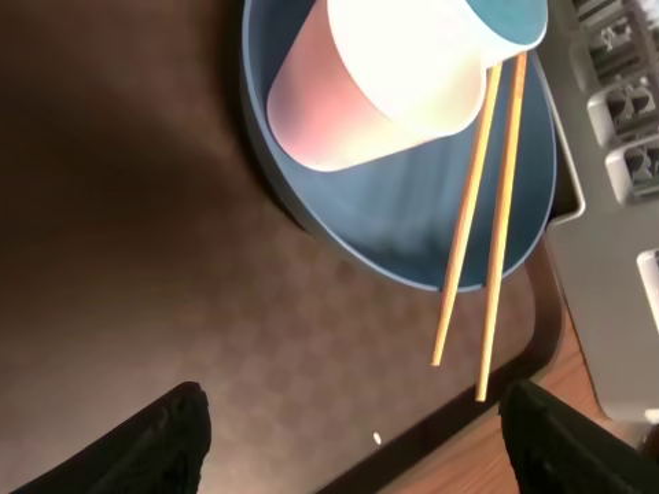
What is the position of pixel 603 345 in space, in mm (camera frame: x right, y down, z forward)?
(202, 73, 317)

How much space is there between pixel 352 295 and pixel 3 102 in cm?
17.0

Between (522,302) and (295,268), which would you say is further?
(522,302)

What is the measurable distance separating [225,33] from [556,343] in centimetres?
27.8

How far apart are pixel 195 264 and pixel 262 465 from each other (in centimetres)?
9.4

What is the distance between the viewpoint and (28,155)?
17.5 centimetres

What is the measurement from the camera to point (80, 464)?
0.064 metres

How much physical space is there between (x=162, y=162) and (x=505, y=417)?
0.172 metres

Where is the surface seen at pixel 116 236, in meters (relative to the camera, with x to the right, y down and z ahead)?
(-0.087, -0.004, 0.185)

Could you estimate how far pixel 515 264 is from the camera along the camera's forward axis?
0.228 meters

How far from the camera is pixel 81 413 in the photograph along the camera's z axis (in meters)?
0.169

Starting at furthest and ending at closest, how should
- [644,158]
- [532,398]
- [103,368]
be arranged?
[644,158] > [103,368] > [532,398]

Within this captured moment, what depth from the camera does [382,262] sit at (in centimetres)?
23.5

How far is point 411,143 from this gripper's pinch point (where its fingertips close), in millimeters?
116

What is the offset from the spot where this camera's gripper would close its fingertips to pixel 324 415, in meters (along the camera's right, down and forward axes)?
(-0.006, 0.048, 0.122)

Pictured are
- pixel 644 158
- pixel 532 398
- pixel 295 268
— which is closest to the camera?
pixel 532 398

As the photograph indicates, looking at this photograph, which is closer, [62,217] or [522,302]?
[62,217]

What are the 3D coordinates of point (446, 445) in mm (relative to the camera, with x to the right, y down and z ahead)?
(63, 106, 234)

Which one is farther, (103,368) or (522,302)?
(522,302)

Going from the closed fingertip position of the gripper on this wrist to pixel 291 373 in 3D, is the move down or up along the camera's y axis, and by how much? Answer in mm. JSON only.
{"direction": "down", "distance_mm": 26}

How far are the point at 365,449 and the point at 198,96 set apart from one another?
0.192 m

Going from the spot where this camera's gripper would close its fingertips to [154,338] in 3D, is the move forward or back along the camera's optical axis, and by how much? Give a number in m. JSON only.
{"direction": "forward", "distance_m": 0.091}

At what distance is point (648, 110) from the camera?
26.1 centimetres

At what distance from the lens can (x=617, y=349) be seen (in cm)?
31.0

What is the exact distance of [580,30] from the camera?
280mm

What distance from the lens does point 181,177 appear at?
20.2cm

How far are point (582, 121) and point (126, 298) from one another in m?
0.293
